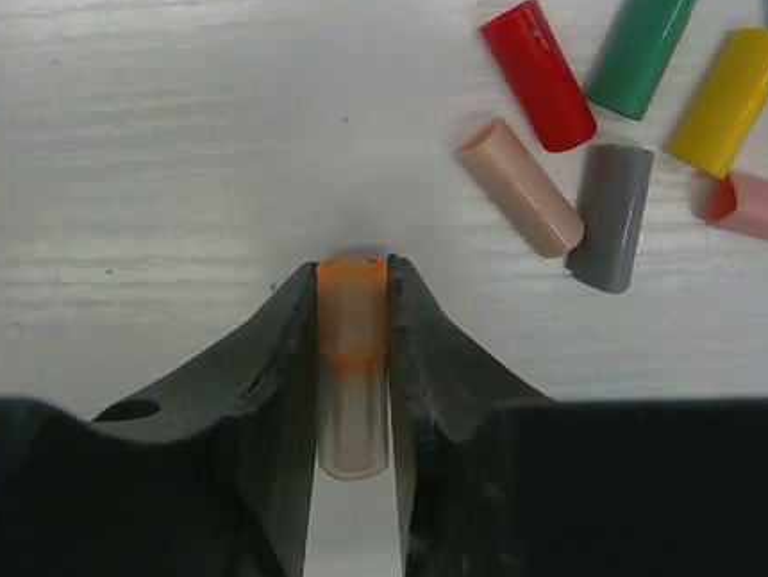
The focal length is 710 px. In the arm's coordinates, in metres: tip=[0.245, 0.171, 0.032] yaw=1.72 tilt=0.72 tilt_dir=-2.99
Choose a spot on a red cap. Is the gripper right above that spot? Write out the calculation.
Red cap: pixel (522, 40)
Where the gripper would land: (355, 278)
Error right in the picture ≈ 0.035 m
Error up in the picture ≈ 0.048 m
Picture right, in the arm's axes = (cos(yaw), sin(yaw)) = (cos(1.72), sin(1.72)) = (-0.149, 0.989)
Picture up, in the arm's axes = (-sin(yaw), cos(yaw)) = (-0.989, -0.149)
Move = error right × picture right + error up × picture up = 0.035 × (-0.149, 0.989) + 0.048 × (-0.989, -0.149) = (-0.053, 0.027) m
Target = tip + move = (0.245, 0.171) + (-0.053, 0.027) = (0.192, 0.198) m
Length of the move = √((-0.053)² + 0.027²) = 0.059 m
Lined up (within 0.02 m)? 0.059 ≥ 0.02, so no
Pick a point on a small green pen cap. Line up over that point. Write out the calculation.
Small green pen cap: pixel (659, 2)
Where the gripper would land: (355, 278)
Error right in the picture ≈ 0.063 m
Error up in the picture ≈ 0.055 m
Picture right, in the arm's axes = (cos(yaw), sin(yaw)) = (cos(1.72), sin(1.72)) = (-0.149, 0.989)
Picture up, in the arm's axes = (-sin(yaw), cos(yaw)) = (-0.989, -0.149)
Move = error right × picture right + error up × picture up = 0.063 × (-0.149, 0.989) + 0.055 × (-0.989, -0.149) = (-0.064, 0.054) m
Target = tip + move = (0.245, 0.171) + (-0.064, 0.054) = (0.181, 0.225) m
Length of the move = √((-0.064)² + 0.054²) = 0.084 m
Already lined up (within 0.02 m)? 0.084 ≥ 0.02, so no
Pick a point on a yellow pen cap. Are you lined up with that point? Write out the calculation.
Yellow pen cap: pixel (756, 56)
Where the gripper would land: (355, 278)
Error right in the picture ≈ 0.083 m
Error up in the picture ≈ 0.045 m
Picture right, in the arm's axes = (cos(yaw), sin(yaw)) = (cos(1.72), sin(1.72)) = (-0.149, 0.989)
Picture up, in the arm's axes = (-sin(yaw), cos(yaw)) = (-0.989, -0.149)
Move = error right × picture right + error up × picture up = 0.083 × (-0.149, 0.989) + 0.045 × (-0.989, -0.149) = (-0.057, 0.075) m
Target = tip + move = (0.245, 0.171) + (-0.057, 0.075) = (0.188, 0.246) m
Length of the move = √((-0.057)² + 0.075²) = 0.094 m
Lined up (within 0.02 m)? 0.094 ≥ 0.02, so no
